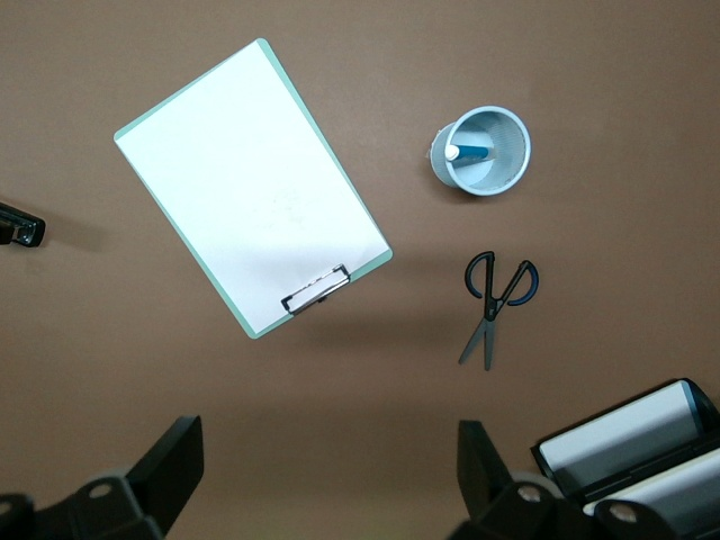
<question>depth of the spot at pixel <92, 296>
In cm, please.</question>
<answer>Around 56.7 cm.</answer>
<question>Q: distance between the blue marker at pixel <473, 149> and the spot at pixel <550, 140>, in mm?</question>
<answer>Around 128 mm.</answer>
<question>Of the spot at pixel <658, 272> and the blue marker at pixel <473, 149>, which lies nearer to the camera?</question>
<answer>The blue marker at pixel <473, 149>.</answer>
